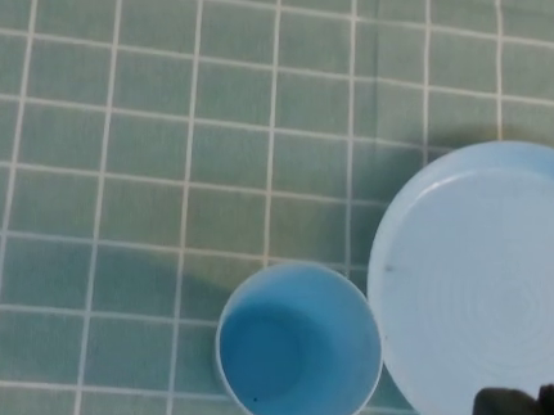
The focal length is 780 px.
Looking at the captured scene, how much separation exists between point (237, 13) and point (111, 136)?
0.352 feet

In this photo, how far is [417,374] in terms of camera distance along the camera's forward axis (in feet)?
1.393

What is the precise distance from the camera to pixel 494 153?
46.4 centimetres

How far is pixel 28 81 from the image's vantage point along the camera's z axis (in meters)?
0.429

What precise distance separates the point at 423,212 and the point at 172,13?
18.5cm

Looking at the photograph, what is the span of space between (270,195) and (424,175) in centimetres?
8.9

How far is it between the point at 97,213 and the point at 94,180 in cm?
1.9

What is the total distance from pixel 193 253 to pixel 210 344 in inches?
1.98

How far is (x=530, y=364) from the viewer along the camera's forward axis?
442 mm

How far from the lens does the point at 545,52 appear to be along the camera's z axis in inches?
19.86

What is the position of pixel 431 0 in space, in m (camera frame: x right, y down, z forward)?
(0.095, -0.127, 0.498)

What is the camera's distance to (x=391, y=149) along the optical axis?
46.3 cm

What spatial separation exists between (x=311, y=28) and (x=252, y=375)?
0.209 meters

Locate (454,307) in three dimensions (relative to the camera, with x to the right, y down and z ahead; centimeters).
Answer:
(9.9, 5.6, 44.2)

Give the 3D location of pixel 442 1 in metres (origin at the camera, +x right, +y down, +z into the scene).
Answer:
(0.102, -0.127, 0.500)

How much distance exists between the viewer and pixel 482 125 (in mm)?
481

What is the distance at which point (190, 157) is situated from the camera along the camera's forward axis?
1.433ft

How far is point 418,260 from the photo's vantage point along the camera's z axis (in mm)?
444
